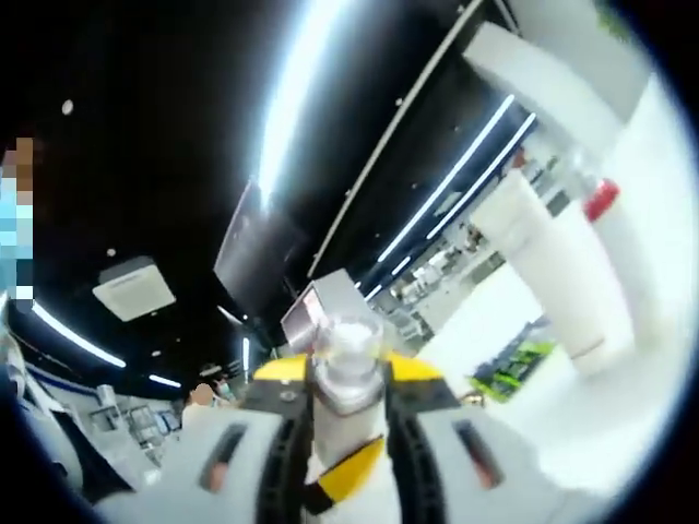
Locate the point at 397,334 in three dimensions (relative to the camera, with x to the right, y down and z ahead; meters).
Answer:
(0.785, 1.228, 3.510)

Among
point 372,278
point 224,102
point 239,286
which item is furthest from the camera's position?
point 372,278

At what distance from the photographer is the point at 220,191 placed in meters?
2.003

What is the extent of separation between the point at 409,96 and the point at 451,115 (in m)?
1.274

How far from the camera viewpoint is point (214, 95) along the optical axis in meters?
1.217

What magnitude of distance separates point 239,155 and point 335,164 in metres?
1.318

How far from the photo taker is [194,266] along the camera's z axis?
252.0 centimetres

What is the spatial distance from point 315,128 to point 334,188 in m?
1.108

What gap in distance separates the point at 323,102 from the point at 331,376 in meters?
2.474

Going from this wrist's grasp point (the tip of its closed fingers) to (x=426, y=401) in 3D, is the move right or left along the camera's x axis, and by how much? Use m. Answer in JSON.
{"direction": "right", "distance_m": 0.018}

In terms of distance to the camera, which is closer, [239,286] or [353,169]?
[239,286]

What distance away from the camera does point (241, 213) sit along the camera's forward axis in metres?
0.852

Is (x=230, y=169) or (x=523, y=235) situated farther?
(x=230, y=169)

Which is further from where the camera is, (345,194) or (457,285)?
(345,194)

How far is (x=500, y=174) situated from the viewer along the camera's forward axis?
4.295 metres

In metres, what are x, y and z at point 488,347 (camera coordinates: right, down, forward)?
(0.266, 0.169, 0.352)

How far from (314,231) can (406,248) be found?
2896mm

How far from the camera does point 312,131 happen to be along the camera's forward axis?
85.97 inches

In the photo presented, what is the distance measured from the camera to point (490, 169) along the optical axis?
4.444m

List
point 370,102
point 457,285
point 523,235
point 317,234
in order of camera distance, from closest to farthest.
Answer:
1. point 523,235
2. point 370,102
3. point 457,285
4. point 317,234

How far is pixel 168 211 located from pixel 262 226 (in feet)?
5.720

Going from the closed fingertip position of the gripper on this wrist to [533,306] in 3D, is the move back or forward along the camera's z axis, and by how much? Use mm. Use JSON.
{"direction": "forward", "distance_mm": 203}

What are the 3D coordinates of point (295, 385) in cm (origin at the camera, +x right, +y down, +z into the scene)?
(-2.1, 5.1, 8.0)

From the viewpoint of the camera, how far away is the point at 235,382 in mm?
4945

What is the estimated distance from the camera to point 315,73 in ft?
5.241

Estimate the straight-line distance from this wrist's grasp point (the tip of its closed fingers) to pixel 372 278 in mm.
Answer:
6078

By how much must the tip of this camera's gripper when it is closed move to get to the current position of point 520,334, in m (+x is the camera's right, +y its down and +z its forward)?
(0.276, 0.072, 0.160)
